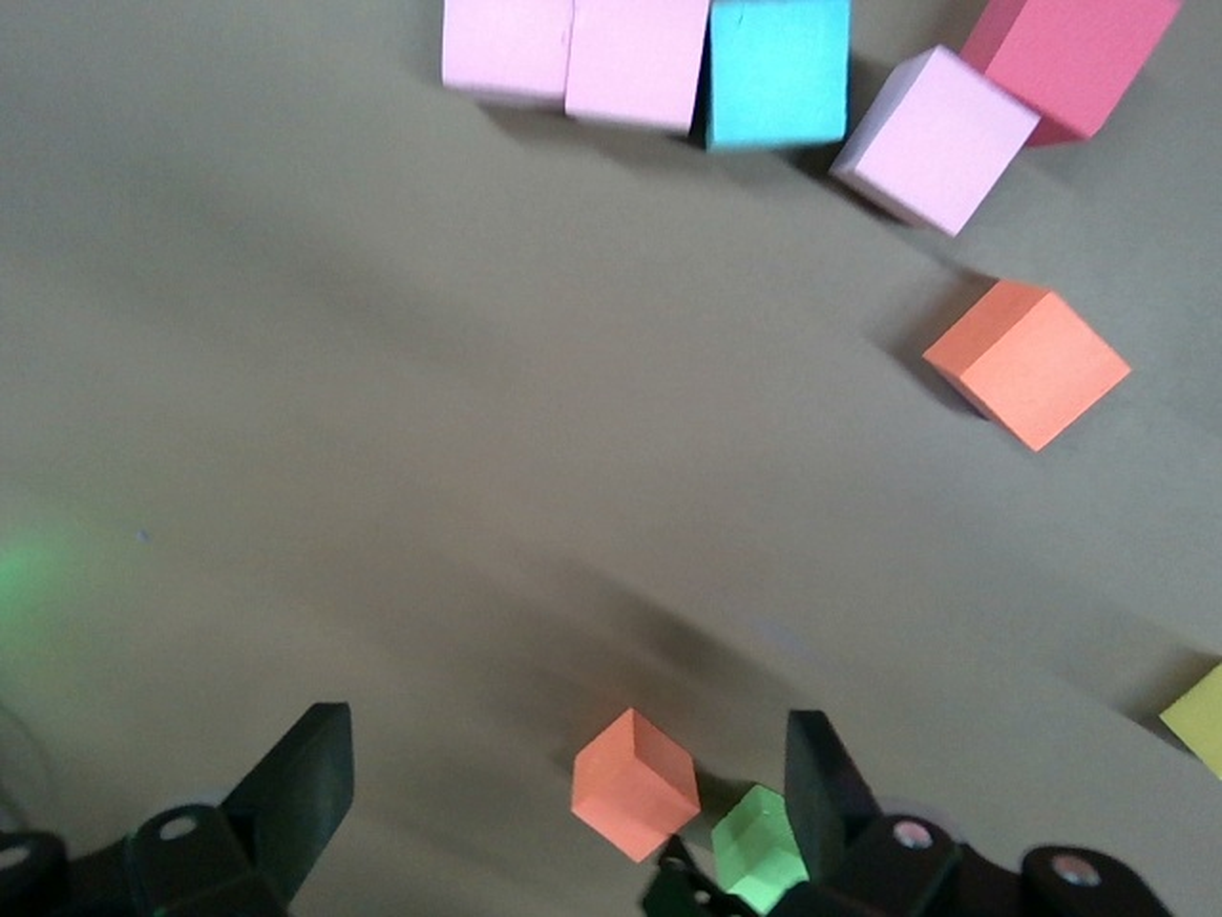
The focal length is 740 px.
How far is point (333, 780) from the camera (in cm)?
14.2
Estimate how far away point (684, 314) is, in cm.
43.5
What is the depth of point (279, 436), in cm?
47.7
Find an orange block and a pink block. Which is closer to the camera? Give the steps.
Orange block: pixel (1024, 358), depth ≈ 37.5 cm
Pink block: pixel (503, 48), depth ≈ 34.0 cm
Depths: 34.0 < 37.5
Closer: pink block
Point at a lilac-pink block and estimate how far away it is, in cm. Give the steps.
Location: (638, 48)
Opposite edges: (571, 49), (700, 67)
Size in the image = √((700 − 571)² + (67 − 49)²) = 130 px
Physical size ≈ 5.9 cm
Distance from the camera = focal length × physical size / size in the image = 740 × 5.9 / 130 = 33.6 cm
